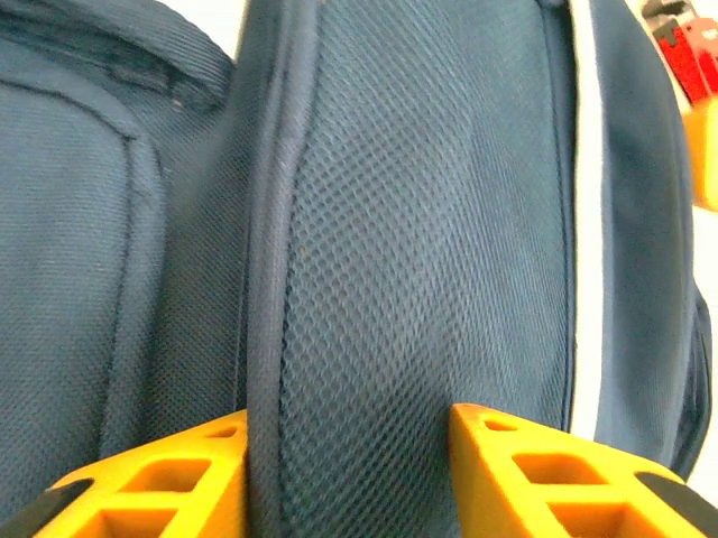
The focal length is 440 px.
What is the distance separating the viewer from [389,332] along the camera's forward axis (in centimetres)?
8.0

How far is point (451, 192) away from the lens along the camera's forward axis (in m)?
0.090

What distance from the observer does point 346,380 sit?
0.246ft

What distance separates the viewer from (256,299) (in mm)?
74

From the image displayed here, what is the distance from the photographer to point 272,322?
0.072m

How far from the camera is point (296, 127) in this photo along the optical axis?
0.257 ft

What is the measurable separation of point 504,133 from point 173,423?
119 mm

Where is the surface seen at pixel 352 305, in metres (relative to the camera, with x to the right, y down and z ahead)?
(0.000, 0.007, 0.077)

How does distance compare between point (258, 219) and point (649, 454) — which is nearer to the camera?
point (258, 219)

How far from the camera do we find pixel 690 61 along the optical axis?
383 millimetres

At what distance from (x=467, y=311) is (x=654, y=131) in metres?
0.123

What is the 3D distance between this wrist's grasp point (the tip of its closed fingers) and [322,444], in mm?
23

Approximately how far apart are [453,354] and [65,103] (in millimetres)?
127

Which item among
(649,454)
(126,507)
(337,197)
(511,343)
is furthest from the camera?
(649,454)

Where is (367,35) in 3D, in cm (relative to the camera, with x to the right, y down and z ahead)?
(0.3, -4.7, 8.8)

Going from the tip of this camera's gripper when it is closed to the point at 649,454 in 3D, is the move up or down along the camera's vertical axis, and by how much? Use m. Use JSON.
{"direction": "down", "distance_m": 0.036}

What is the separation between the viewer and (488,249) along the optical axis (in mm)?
108

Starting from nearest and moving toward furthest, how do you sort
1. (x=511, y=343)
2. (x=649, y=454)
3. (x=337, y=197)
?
(x=337, y=197) < (x=511, y=343) < (x=649, y=454)

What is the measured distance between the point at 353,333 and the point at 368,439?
0.063 ft

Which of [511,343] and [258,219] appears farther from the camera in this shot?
[511,343]

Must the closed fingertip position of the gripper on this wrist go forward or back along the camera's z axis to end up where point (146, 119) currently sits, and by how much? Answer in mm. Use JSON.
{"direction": "forward", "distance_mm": 36}

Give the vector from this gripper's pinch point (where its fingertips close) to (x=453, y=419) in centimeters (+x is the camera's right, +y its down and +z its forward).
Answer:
(1.8, -0.5, -1.0)

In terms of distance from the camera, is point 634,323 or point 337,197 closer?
point 337,197

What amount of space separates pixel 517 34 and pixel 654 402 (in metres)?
0.140

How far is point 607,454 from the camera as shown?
0.222 feet

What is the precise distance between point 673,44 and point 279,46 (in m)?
0.454

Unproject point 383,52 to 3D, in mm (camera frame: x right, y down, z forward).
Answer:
(6, -44, 89)
